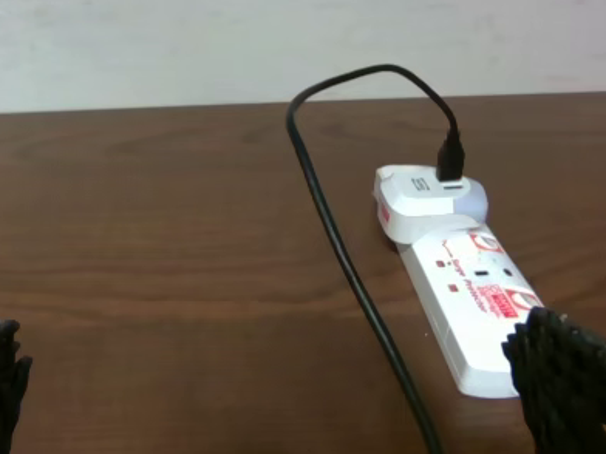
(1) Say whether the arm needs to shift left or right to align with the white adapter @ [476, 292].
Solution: right
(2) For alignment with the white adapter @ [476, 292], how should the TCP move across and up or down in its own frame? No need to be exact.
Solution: right by 13 centimetres / down by 11 centimetres
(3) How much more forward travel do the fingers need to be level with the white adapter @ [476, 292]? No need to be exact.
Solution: 17 centimetres
